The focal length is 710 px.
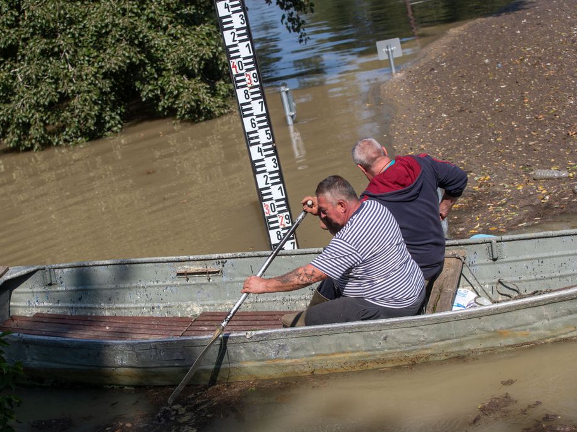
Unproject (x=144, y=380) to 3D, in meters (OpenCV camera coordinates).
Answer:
(-1.31, 1.49, 6.47)

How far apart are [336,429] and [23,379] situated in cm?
333

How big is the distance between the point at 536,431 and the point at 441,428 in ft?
2.12

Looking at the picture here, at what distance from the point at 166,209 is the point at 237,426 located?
20.5 ft

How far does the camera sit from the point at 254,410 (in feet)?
19.2

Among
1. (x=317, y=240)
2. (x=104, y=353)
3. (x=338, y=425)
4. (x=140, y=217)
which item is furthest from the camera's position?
(x=140, y=217)

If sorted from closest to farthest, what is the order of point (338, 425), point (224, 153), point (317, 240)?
point (338, 425)
point (317, 240)
point (224, 153)

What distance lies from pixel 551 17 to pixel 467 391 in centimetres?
1632

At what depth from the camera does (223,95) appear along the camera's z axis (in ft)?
53.6

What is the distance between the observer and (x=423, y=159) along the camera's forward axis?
5886 millimetres

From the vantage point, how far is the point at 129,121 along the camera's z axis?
17.6m

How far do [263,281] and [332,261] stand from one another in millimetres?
636

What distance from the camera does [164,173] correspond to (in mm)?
13220

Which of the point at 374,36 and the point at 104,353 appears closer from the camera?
the point at 104,353

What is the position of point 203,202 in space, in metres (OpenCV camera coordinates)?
(-1.36, -0.21, 11.42)

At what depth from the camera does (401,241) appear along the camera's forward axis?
531cm

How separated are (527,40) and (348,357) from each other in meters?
13.7

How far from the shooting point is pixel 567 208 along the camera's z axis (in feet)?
27.4

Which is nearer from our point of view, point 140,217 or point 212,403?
point 212,403

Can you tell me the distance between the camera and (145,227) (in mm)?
10868

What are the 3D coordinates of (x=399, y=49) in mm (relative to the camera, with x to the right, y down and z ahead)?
(2524, -3794, 16240)

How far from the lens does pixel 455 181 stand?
20.1 ft

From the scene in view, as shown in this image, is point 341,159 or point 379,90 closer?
point 341,159
